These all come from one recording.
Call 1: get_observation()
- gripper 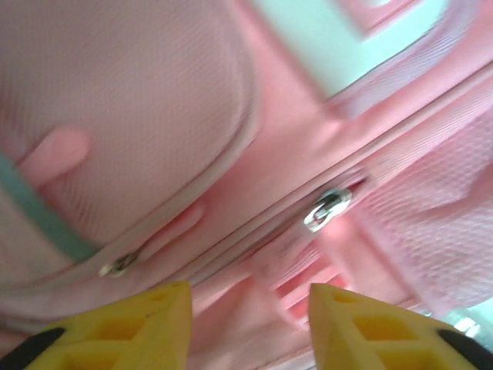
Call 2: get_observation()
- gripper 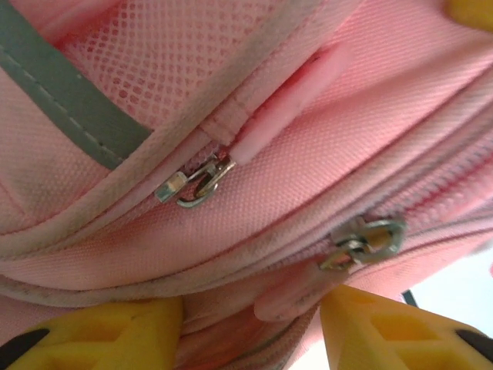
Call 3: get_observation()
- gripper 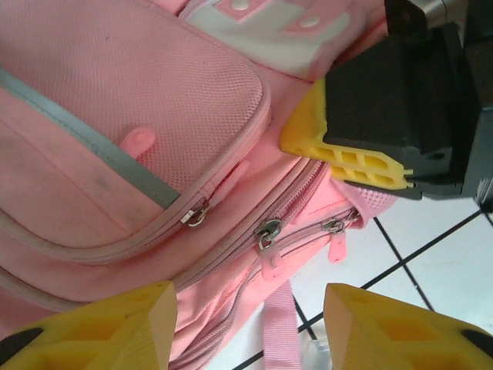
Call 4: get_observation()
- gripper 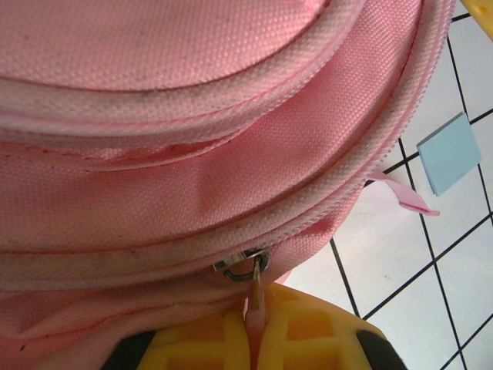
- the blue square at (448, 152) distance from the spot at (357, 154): 10.8 inches
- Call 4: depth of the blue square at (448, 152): 11.3 inches
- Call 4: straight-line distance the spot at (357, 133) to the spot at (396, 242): 8.7 inches
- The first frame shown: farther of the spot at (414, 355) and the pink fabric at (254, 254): The pink fabric at (254, 254)
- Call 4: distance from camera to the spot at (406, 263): 10.4 inches
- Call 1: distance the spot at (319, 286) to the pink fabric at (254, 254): 1.6 inches
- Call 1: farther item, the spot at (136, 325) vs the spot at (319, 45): The spot at (319, 45)
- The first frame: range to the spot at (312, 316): 3.5 inches
